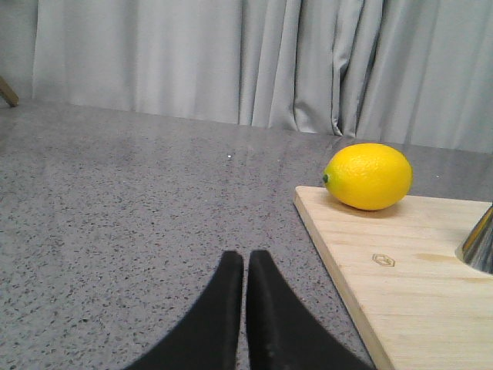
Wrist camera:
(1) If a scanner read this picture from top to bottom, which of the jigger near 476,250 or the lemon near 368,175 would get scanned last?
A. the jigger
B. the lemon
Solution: A
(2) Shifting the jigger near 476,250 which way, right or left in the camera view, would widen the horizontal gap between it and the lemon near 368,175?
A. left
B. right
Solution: B
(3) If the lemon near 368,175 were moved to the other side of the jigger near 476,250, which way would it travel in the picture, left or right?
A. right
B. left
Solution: A
